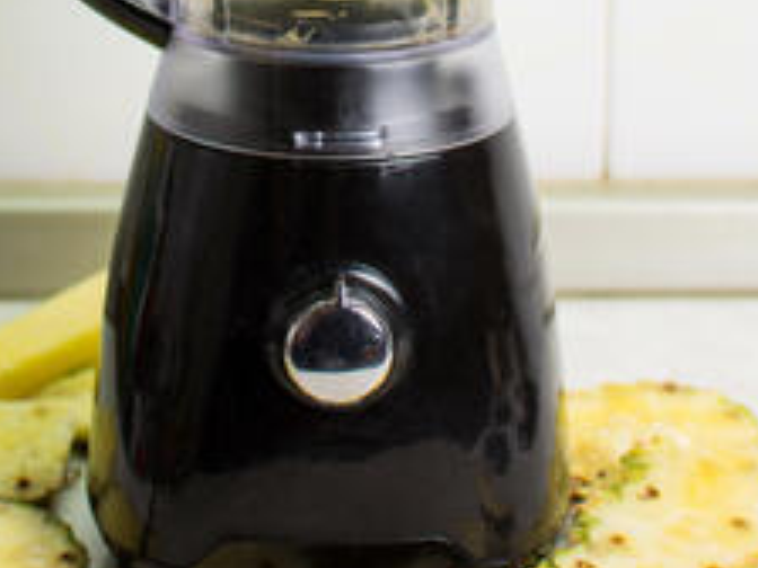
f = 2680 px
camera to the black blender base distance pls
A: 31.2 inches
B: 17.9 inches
A
